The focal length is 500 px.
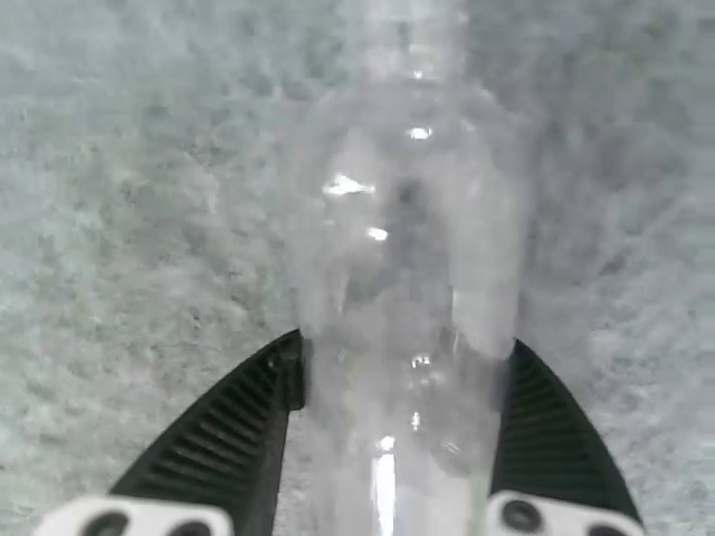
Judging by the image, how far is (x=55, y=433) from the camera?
146 mm

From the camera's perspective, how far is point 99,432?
0.475 feet

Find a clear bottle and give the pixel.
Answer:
[402, 223]

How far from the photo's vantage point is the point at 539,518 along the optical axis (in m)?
0.076

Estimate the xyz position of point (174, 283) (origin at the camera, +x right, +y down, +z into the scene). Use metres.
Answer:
(-0.047, 0.003, 0.123)

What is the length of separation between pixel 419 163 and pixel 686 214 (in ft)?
0.198

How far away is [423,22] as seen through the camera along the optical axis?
96 mm

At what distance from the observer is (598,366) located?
5.04 inches

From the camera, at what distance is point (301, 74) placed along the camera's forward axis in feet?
0.331

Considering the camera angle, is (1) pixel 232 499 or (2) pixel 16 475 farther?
(2) pixel 16 475

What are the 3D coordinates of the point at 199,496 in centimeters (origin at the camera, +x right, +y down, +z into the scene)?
(-2.7, 3.6, 8.1)

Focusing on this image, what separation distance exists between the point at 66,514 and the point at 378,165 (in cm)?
7.8

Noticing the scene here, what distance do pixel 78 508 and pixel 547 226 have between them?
10.2cm

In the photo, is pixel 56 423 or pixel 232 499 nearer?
pixel 232 499

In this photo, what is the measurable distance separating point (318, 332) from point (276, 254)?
0.021 m

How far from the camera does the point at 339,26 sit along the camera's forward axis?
0.097 meters

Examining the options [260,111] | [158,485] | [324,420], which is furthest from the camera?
[324,420]

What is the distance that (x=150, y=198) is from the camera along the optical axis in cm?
11.4
